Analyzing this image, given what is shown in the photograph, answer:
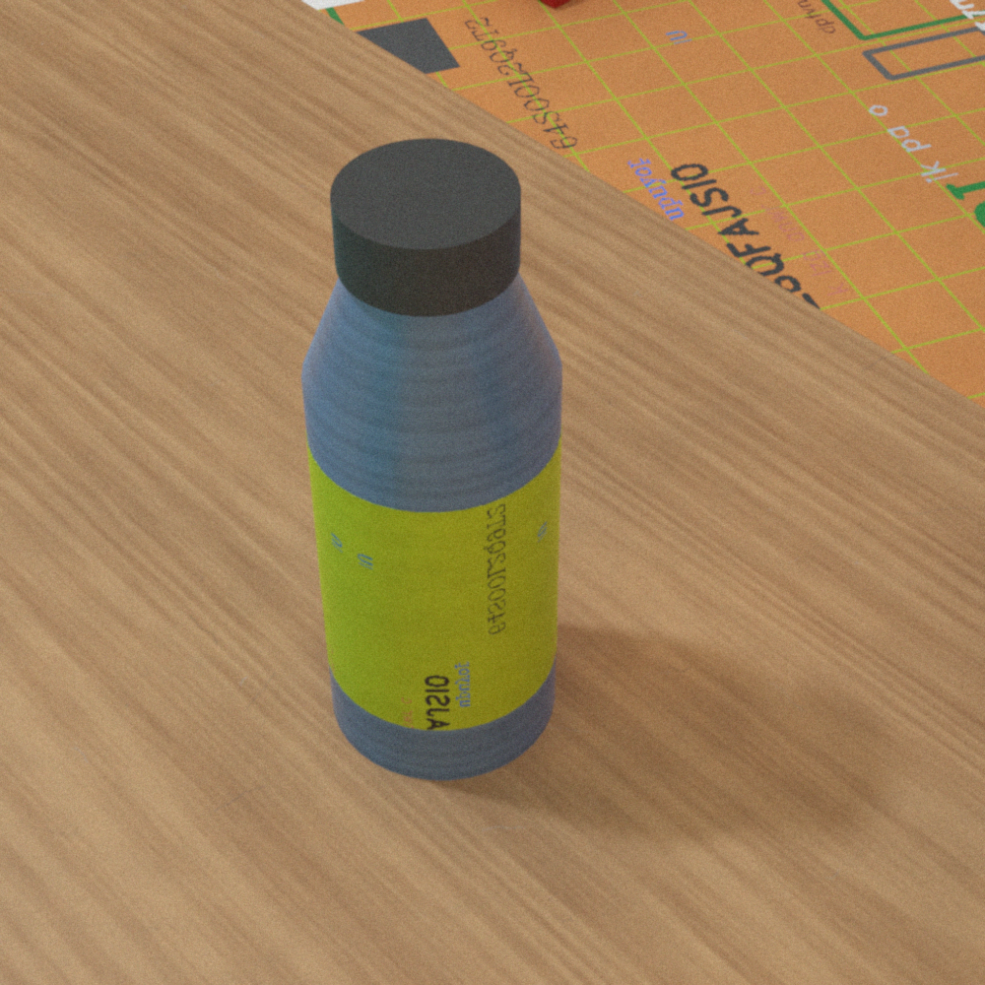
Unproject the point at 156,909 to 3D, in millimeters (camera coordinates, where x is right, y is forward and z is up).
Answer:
(-61, 354, -75)

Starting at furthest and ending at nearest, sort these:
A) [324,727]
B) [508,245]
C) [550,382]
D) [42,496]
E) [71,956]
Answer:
[42,496] → [324,727] → [71,956] → [550,382] → [508,245]

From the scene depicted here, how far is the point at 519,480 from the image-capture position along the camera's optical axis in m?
0.328

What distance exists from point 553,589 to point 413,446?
0.056 metres

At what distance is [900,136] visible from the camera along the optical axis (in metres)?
0.534

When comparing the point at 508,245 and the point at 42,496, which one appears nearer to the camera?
the point at 508,245

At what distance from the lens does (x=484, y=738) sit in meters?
0.369

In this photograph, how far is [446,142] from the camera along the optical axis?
31.8 cm

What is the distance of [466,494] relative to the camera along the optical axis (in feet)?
1.063

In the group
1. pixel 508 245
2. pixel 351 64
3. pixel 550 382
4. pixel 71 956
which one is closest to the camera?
pixel 508 245

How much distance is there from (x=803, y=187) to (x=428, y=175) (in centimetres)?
22.7

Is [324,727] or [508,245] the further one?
[324,727]

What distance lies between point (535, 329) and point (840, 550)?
123 millimetres

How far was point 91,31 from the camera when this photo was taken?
0.575 metres

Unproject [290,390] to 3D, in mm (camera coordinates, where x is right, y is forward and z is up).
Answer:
(-47, 458, 24)

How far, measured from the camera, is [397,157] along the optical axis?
0.315m

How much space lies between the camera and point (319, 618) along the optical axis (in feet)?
1.331

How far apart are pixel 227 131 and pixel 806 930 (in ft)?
0.940

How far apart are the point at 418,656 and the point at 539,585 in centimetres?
2.5

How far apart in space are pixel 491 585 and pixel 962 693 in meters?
0.108

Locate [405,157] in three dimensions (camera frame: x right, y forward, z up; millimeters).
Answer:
(-14, 315, 54)

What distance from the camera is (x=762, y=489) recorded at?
0.433 meters
